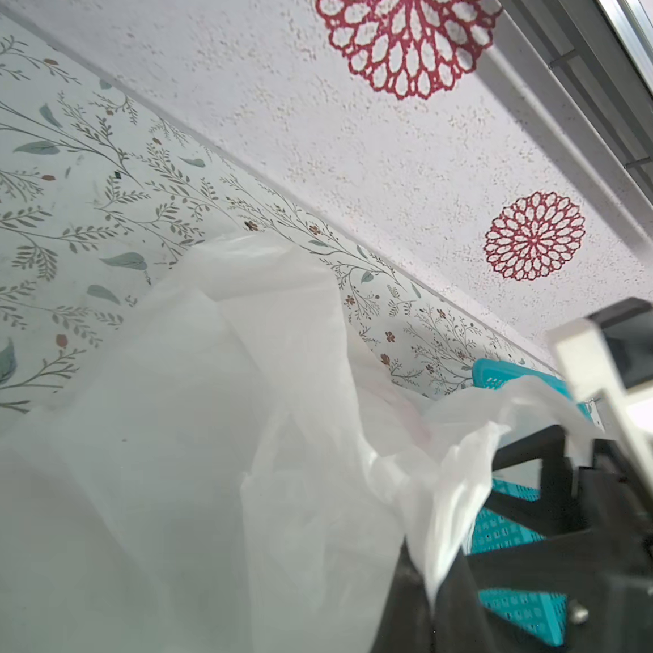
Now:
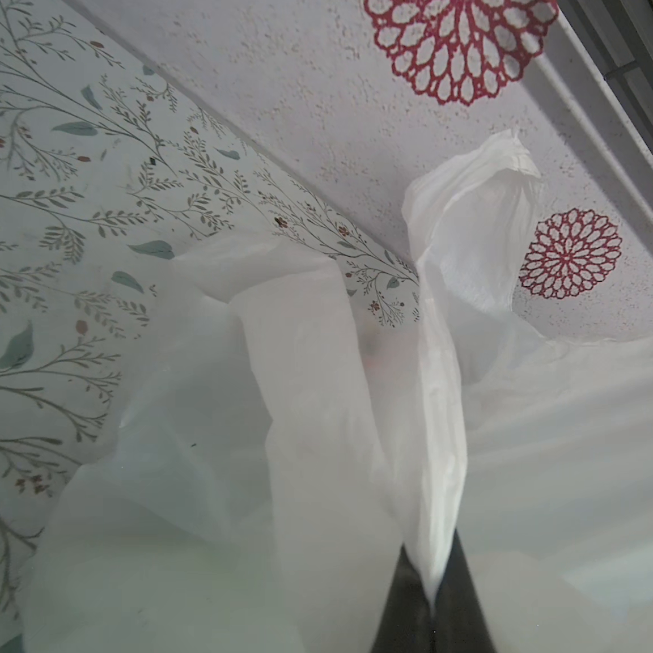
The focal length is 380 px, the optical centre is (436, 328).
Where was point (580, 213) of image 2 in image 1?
[543, 196]
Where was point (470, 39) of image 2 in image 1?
[422, 35]
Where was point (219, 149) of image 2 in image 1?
[183, 158]
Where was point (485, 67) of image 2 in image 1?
[439, 61]
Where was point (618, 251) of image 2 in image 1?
[582, 230]
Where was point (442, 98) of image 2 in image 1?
[401, 93]
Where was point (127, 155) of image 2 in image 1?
[91, 170]
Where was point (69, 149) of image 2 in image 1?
[33, 169]
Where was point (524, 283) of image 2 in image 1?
[496, 268]
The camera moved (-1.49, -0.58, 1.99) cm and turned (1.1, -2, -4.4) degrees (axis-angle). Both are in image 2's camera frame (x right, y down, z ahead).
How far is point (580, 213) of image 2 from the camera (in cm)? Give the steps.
Match in image 1: (543, 196)
Lens distortion: small, but non-square pixels can throw off triangulation
Depth by eye ≈ 57.8 cm
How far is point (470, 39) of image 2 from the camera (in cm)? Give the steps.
Match in image 1: (422, 35)
Lens distortion: small, but non-square pixels can throw off triangulation
Depth by eye ≈ 42.7 cm
